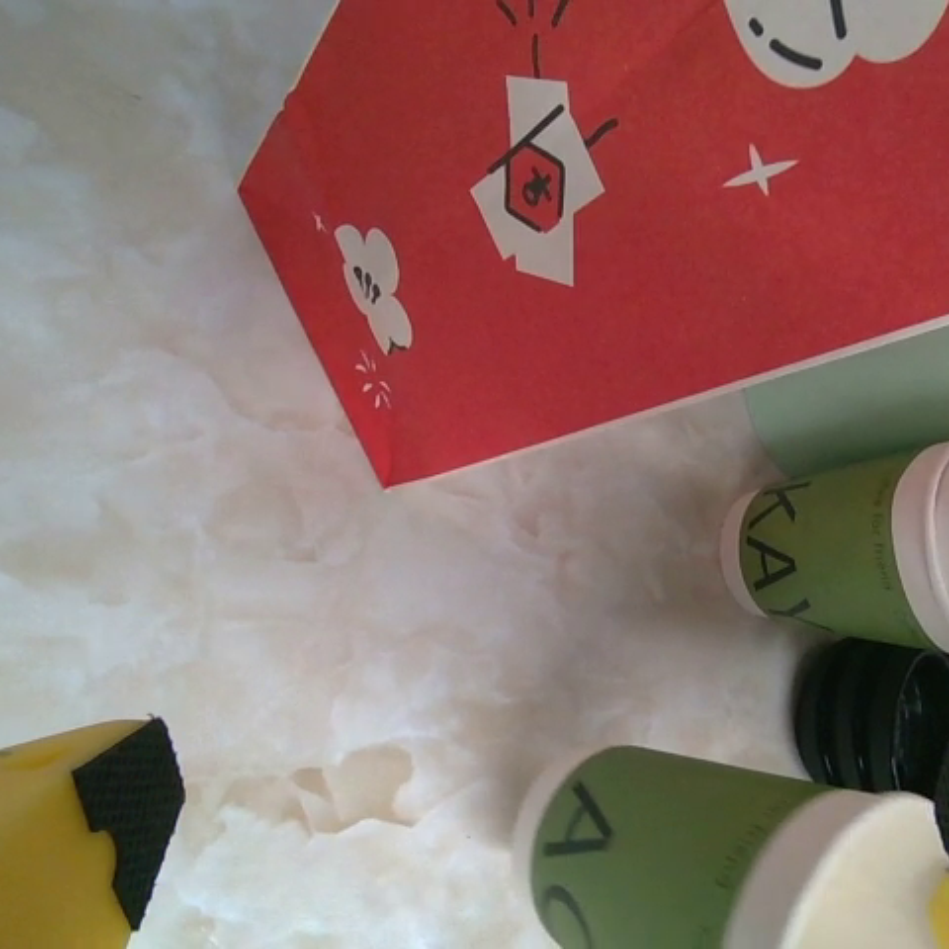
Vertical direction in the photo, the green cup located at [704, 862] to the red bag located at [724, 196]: up.
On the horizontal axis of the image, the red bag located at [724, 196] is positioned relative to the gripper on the right.
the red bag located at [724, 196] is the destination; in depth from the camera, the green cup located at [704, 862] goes closer
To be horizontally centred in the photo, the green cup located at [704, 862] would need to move left.
